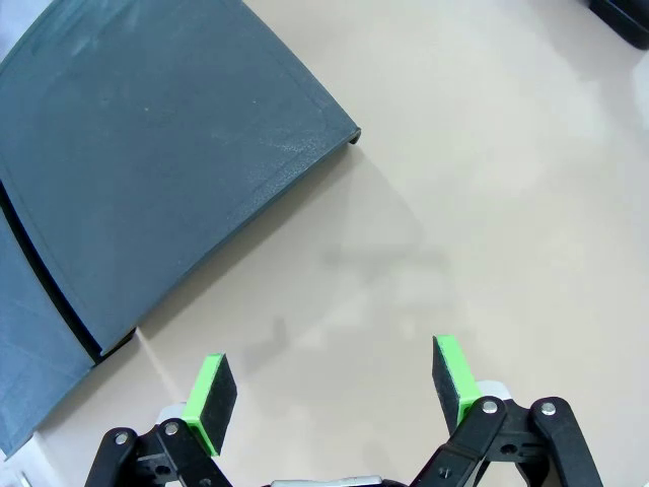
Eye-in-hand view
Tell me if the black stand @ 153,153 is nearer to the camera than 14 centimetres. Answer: No.
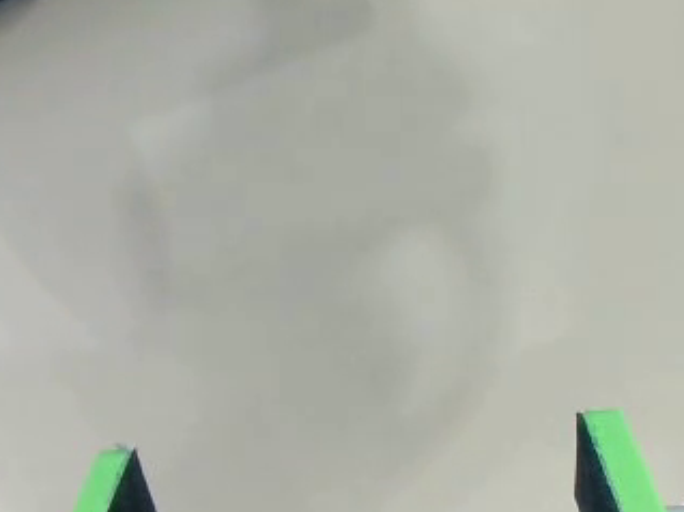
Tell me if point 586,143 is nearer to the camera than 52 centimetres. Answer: Yes.
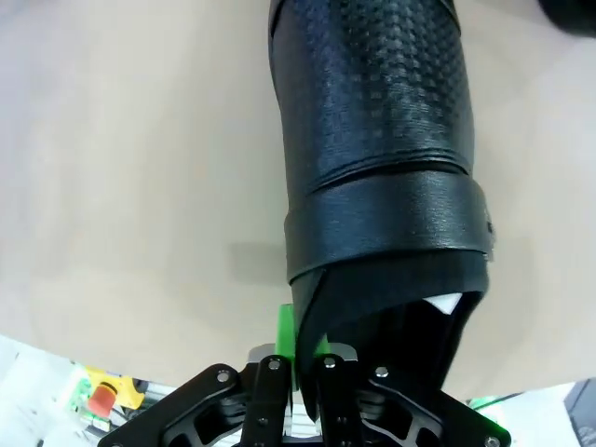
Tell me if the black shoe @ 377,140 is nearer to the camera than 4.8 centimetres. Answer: No.
